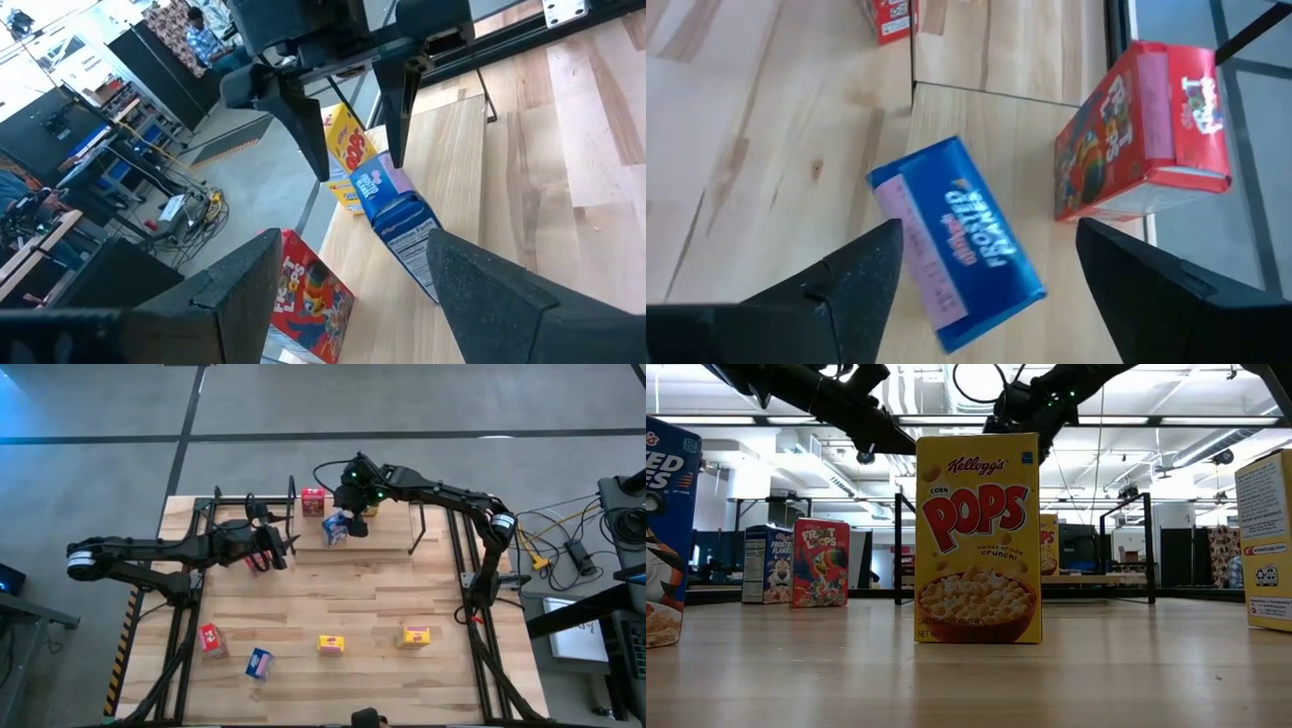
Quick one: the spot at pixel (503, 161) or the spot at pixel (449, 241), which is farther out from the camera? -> The spot at pixel (503, 161) is further away.
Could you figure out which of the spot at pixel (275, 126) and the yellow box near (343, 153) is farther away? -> The more distant is the spot at pixel (275, 126).
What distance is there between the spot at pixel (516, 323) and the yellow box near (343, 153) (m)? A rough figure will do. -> Around 0.3 m, point to point.
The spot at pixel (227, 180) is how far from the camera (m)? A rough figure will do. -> I'd say 3.2 m.
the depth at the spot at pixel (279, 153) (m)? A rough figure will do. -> It's about 3.0 m away.
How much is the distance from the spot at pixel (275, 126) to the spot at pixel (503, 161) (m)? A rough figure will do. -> 3.2 m
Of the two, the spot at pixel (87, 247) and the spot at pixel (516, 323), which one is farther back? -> The spot at pixel (87, 247) is further away.
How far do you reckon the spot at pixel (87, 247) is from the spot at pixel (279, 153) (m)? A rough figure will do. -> Best guess: 1.6 m.
